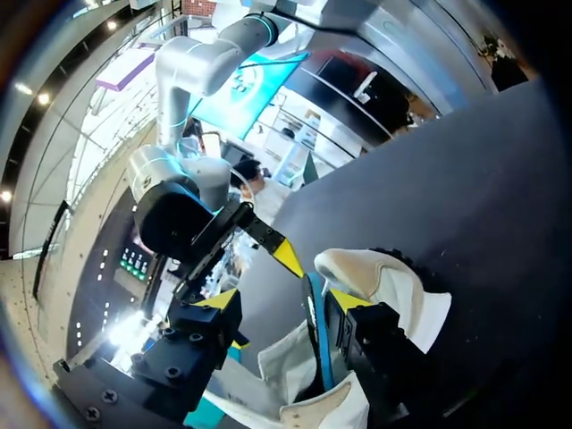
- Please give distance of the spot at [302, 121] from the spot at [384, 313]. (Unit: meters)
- 1.91 m
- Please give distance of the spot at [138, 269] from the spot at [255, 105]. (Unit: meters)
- 6.73 m
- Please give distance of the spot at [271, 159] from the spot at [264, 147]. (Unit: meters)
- 0.47 m
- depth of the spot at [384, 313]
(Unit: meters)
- 0.07 m
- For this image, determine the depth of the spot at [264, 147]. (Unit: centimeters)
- 453 cm
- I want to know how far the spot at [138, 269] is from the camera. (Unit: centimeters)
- 502 cm
